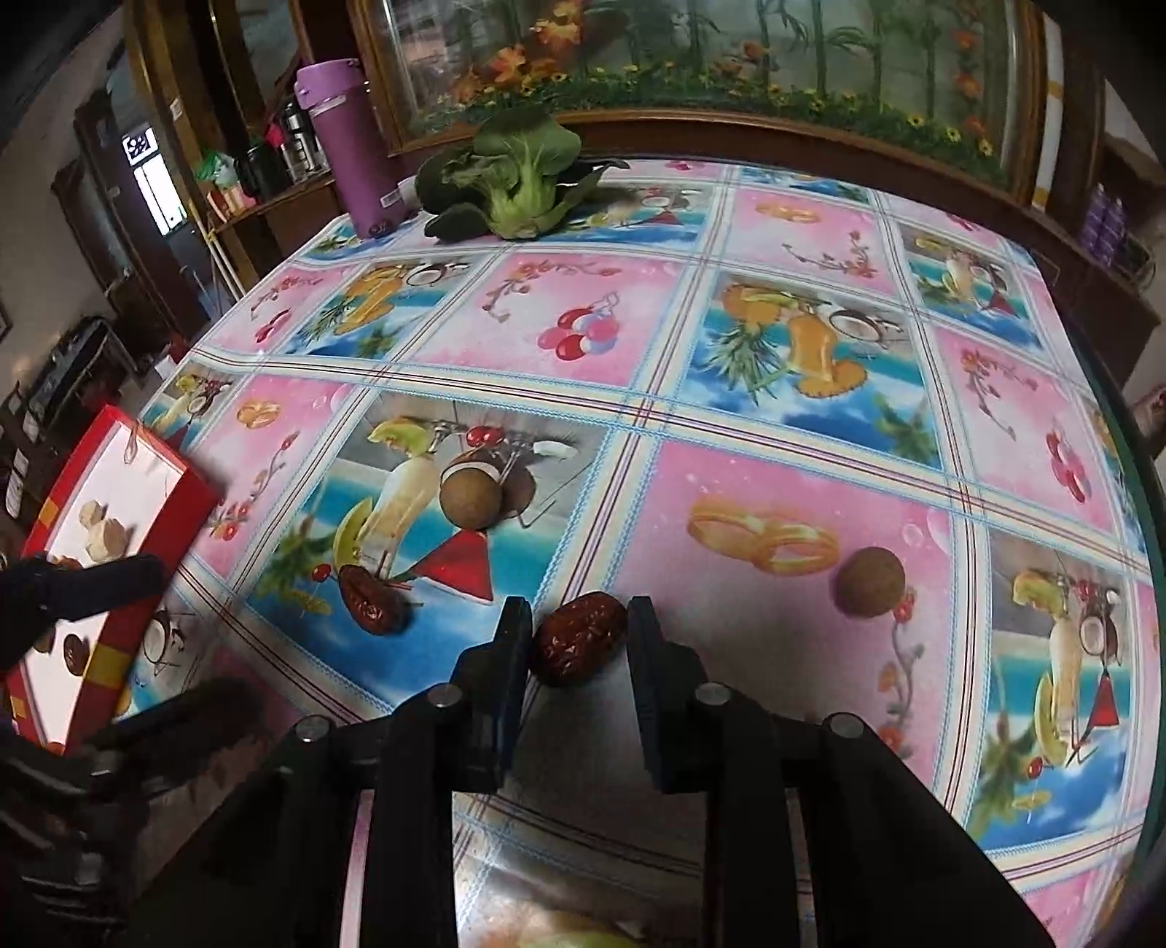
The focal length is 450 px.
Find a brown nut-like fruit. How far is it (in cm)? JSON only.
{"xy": [576, 639], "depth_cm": 11.3}
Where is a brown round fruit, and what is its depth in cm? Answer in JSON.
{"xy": [872, 580], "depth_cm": 10.5}
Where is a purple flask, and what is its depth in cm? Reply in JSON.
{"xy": [374, 199], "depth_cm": 34.4}
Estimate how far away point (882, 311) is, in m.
0.202
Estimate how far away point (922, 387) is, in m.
0.166
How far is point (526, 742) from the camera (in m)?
0.111
